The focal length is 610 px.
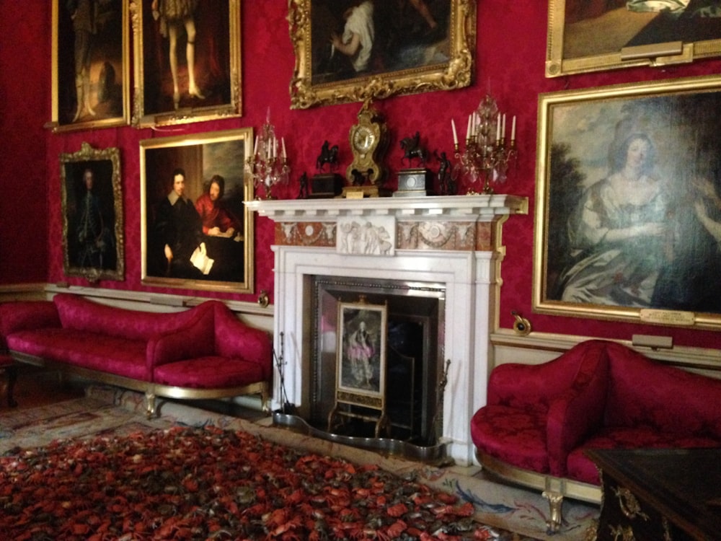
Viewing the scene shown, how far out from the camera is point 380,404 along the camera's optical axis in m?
4.98

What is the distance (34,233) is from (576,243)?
22.4ft

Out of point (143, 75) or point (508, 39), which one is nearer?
point (508, 39)

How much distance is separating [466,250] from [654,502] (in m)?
2.83

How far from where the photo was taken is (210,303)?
244 inches

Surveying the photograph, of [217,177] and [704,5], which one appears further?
[217,177]

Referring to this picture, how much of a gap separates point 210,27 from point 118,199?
2.32 meters

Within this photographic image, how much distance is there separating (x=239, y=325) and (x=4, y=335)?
3055 mm

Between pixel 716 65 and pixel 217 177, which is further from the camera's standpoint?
pixel 217 177

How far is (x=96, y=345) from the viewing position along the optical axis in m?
6.36

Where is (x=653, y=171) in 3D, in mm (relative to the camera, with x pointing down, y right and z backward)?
(-652, 1928, -4004)

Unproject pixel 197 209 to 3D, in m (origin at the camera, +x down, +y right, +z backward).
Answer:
(-0.64, -1.73, -6.44)

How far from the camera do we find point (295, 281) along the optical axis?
5.52 m

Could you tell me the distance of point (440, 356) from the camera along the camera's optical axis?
480 cm

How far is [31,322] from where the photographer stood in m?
7.20

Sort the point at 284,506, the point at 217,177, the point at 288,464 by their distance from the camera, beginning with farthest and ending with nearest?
the point at 217,177
the point at 288,464
the point at 284,506

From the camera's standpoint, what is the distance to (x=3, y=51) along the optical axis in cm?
754

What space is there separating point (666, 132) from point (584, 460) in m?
2.16

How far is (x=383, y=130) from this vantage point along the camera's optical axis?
5039 mm

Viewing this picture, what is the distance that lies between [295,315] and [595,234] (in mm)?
2659

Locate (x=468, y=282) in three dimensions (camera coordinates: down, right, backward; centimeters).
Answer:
(9, 80, -452)

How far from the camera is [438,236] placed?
4.68m

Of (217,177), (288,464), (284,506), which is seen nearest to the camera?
(284,506)
